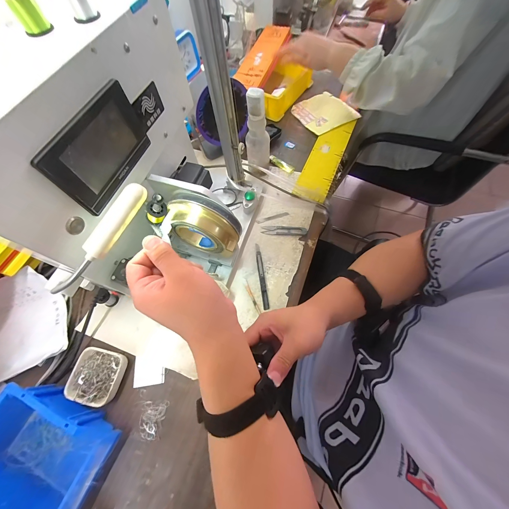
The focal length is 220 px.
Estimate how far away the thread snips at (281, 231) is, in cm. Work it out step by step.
Edge pixels: (261, 229), (307, 232)
Physical size across the line of sight ≈ 10.5 cm
Size in pixels = sqrt((307 - 261)^2 + (232 - 229)^2) = 46 px
Depth = focal length * physical size / size in pixels = 220 * 10.5 / 46 = 50.2 cm
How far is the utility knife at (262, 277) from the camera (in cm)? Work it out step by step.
Edge pixels: (257, 243), (266, 310)
Physical size across the line of sight ≈ 14.2 cm
Size in pixels = sqrt((266 - 257)^2 + (310 - 243)^2) = 68 px
Depth = focal length * physical size / size in pixels = 220 * 14.2 / 68 = 45.9 cm
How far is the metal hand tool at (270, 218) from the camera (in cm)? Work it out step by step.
Edge pixels: (256, 222), (288, 213)
Physical size across the line of sight ≈ 8.1 cm
Size in pixels = sqrt((288 - 256)^2 + (222 - 213)^2) = 33 px
Depth = focal length * physical size / size in pixels = 220 * 8.1 / 33 = 54.0 cm
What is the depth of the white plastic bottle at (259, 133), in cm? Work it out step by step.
Edge pixels: (258, 87), (258, 166)
Physical size across the line of sight ≈ 17.6 cm
Size in pixels = 166 - 87 = 79 px
Depth = focal length * physical size / size in pixels = 220 * 17.6 / 79 = 49.0 cm
